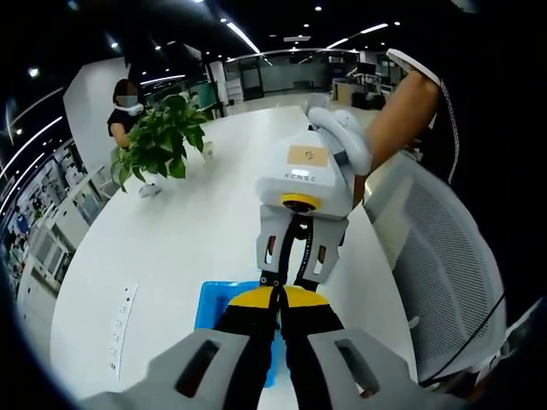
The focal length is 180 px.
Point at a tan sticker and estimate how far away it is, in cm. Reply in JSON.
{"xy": [301, 155], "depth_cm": 10.8}
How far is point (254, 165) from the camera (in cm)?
65.8
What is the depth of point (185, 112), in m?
0.493
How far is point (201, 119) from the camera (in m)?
0.532
